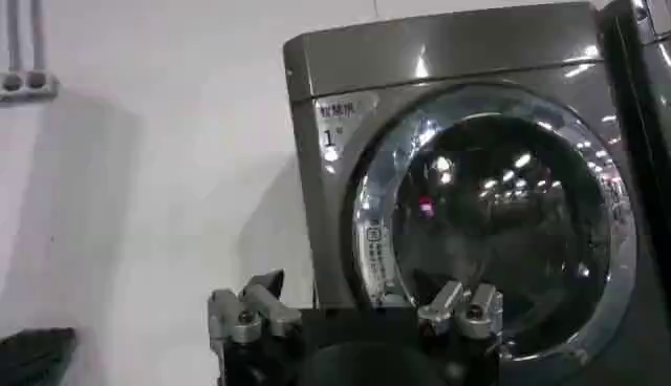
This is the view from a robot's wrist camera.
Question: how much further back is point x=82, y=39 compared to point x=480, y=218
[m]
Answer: 0.7 m.

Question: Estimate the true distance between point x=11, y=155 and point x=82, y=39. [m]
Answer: 0.5 m.

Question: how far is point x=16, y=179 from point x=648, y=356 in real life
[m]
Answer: 1.9 m.

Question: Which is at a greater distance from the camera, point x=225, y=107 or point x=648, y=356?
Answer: Point x=225, y=107.

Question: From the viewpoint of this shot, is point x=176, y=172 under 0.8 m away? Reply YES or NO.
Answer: NO.

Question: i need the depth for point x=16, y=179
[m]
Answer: 1.3 m.

